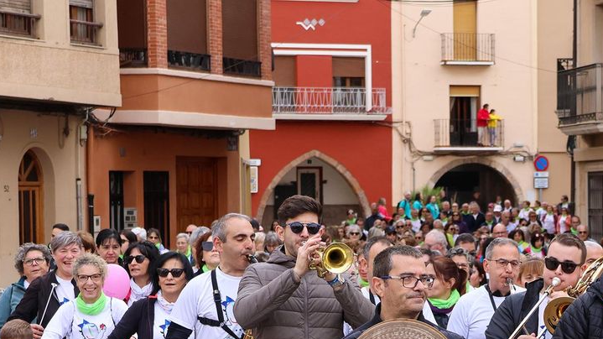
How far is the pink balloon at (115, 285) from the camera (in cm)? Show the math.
Endpoints: (116, 264), (116, 298)
Real size ≈ 29.7 cm
Size in the image = 298 − 264 = 34 px
Focal length ≈ 1360 px
Depth = focal length × real size ÷ size in the image = 1360 × 29.7 ÷ 34 = 1188.0 cm
